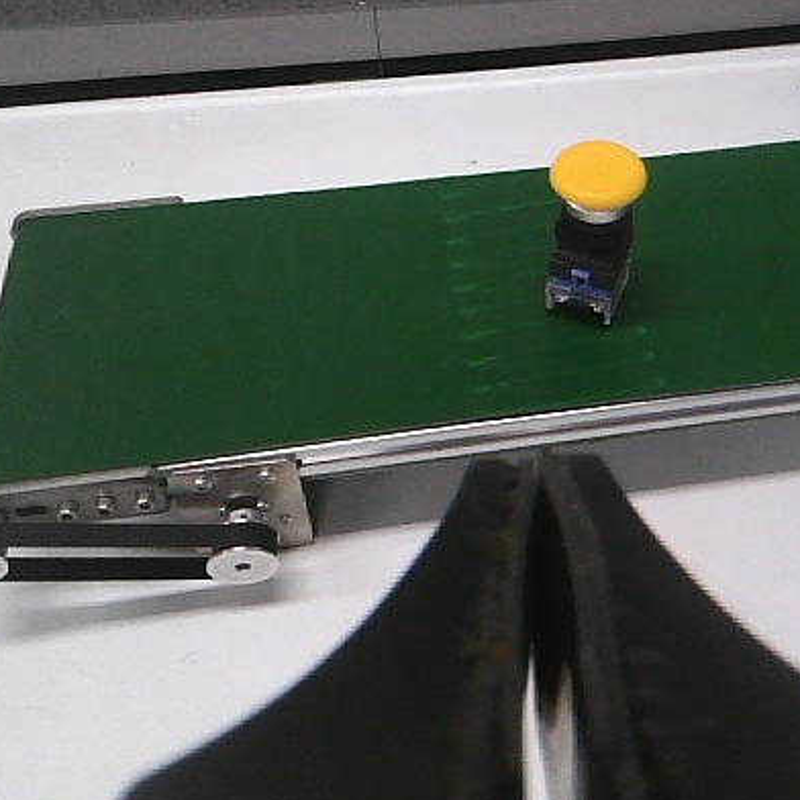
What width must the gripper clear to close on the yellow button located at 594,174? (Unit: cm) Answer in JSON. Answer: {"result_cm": 3.7}
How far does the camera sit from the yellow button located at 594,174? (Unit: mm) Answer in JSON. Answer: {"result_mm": 381}
